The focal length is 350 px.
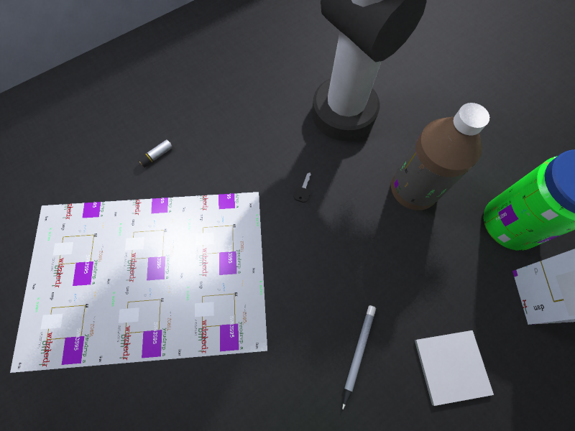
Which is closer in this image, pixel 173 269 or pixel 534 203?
pixel 534 203

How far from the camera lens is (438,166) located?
38.9 centimetres

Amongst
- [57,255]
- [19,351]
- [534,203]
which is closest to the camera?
[534,203]

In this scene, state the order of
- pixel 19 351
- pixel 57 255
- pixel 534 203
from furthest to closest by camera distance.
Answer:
pixel 57 255 > pixel 19 351 > pixel 534 203

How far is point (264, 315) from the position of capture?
1.433ft

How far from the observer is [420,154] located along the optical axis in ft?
1.320

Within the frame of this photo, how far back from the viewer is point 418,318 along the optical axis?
0.440 meters

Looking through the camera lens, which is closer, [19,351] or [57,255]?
[19,351]

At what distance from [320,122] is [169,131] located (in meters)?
0.225

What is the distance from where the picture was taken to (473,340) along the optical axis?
42.5 cm

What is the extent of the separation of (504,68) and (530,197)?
0.314 metres

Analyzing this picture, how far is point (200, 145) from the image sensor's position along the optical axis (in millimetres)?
524

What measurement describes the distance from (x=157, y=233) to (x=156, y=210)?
0.110ft

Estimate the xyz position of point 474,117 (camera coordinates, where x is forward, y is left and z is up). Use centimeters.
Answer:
(35.0, -18.5, 9.7)

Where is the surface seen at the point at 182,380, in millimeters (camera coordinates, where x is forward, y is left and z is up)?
(409, 122, -191)

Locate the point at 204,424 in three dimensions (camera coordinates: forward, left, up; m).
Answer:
(0.393, 0.092, -0.233)

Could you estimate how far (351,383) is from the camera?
0.403 meters

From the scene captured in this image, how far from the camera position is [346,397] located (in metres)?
0.399

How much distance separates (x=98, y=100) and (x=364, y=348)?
0.529 m

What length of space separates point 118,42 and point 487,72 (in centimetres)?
61.8

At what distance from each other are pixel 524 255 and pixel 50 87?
0.740 metres

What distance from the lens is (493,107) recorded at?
1.841ft
